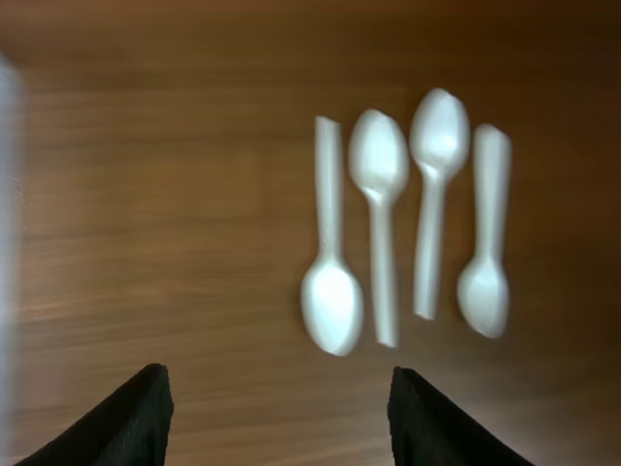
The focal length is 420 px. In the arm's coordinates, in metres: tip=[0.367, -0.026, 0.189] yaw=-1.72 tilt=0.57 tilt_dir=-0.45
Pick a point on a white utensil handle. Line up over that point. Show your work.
White utensil handle: at (493, 146)
Where the gripper would land: (225, 314)
Offset right in the picture: about 0.206 m
Offset up in the picture: about 0.128 m
Picture right, in the arm's axes = (cos(yaw), sin(yaw)) = (cos(-1.72), sin(-1.72)) = (-0.149, -0.989)
Picture up, in the arm's axes = (-sin(yaw), cos(yaw)) = (0.989, -0.149)
Move = offset right * picture right + offset up * picture up = 0.206 * (-0.149, -0.989) + 0.128 * (0.989, -0.149) = (0.096, -0.223) m
New position = tip + move = (0.367, -0.026) + (0.096, -0.223) = (0.463, -0.249) m
Distance to move = sqrt(0.096^2 + (-0.223)^2) = 0.243 m
Lined up before moving (within 0.02 m)? 0.243 >= 0.02, so no
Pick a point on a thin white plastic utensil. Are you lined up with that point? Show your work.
Thin white plastic utensil: at (378, 143)
Where the gripper would land: (225, 314)
Offset right in the picture: about 0.108 m
Offset up in the picture: about 0.123 m
Picture right, in the arm's axes = (cos(yaw), sin(yaw)) = (cos(-1.72), sin(-1.72)) = (-0.149, -0.989)
Picture up, in the arm's axes = (-sin(yaw), cos(yaw)) = (0.989, -0.149)
Move = offset right * picture right + offset up * picture up = 0.108 * (-0.149, -0.989) + 0.123 * (0.989, -0.149) = (0.106, -0.125) m
New position = tip + move = (0.367, -0.026) + (0.106, -0.125) = (0.473, -0.151) m
Distance to move = sqrt(0.106^2 + (-0.125)^2) = 0.164 m
Lined up (within 0.02 m)? 0.164 >= 0.02, so no
